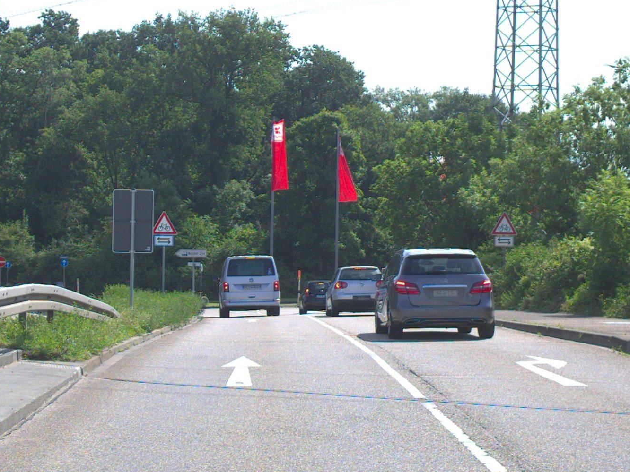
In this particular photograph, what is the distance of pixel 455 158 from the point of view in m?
70.0

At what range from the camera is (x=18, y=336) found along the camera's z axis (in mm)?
19266

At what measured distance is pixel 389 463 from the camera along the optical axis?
37.1 feet

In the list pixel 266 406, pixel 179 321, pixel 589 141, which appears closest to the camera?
pixel 266 406

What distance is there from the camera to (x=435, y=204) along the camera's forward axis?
72.3m

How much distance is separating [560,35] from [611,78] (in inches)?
652

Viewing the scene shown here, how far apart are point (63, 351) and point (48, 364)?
0.21m

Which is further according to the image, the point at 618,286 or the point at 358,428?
the point at 618,286

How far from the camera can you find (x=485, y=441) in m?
12.7

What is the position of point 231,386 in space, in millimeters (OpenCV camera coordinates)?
(-886, 1591, 17214)

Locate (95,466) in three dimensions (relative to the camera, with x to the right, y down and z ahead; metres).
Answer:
(-1.48, 1.55, 10.89)

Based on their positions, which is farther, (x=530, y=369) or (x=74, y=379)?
(x=530, y=369)

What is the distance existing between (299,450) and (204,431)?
1339 mm

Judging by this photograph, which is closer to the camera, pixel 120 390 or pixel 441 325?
pixel 120 390

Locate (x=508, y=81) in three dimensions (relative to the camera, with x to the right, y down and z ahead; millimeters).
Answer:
(8843, -7033, 74445)

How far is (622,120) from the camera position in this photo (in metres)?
55.4

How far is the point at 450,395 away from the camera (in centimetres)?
1644

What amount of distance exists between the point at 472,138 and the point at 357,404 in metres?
56.1

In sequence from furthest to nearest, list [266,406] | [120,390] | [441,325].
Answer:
[441,325], [120,390], [266,406]

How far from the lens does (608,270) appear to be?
3780cm

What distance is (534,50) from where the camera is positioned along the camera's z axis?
76.2 meters

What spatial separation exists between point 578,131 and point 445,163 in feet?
42.9

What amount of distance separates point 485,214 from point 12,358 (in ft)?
165
